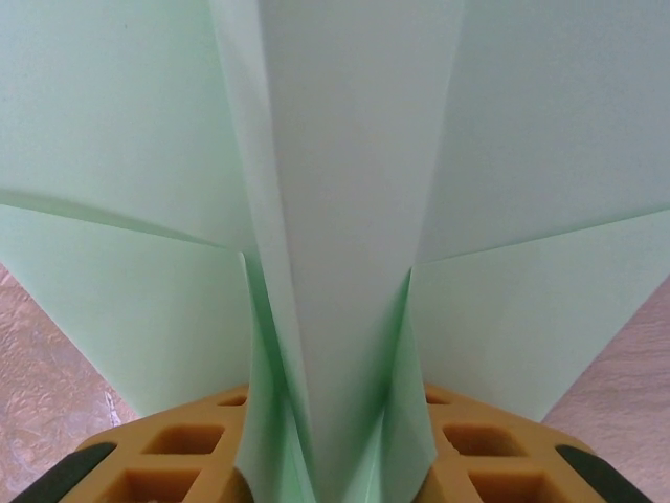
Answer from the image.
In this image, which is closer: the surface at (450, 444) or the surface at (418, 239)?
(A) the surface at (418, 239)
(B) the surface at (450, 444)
(B) the surface at (450, 444)
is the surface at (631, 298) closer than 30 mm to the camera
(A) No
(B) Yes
(A) No
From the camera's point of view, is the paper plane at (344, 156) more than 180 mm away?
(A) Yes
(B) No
(B) No
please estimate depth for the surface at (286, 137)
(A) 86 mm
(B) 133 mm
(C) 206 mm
(A) 86 mm
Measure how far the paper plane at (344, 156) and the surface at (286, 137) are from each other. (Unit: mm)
13 mm
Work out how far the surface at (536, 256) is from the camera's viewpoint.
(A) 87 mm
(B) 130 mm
(A) 87 mm
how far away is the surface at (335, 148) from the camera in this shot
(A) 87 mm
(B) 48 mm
(A) 87 mm
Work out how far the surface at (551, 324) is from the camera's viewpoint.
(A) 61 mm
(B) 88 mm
(B) 88 mm
